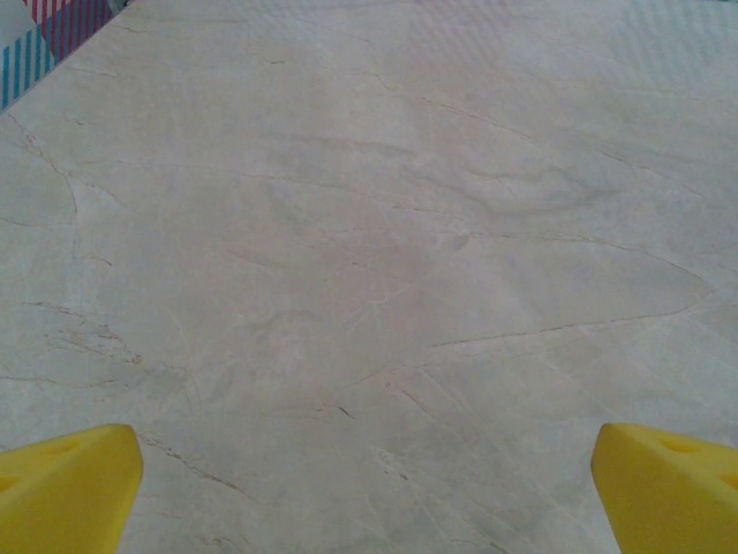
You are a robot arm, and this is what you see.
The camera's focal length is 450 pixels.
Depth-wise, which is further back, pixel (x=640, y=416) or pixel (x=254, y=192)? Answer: pixel (x=254, y=192)
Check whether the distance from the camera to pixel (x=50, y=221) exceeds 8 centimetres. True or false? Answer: True.
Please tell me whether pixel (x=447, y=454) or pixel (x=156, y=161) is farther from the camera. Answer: pixel (x=156, y=161)
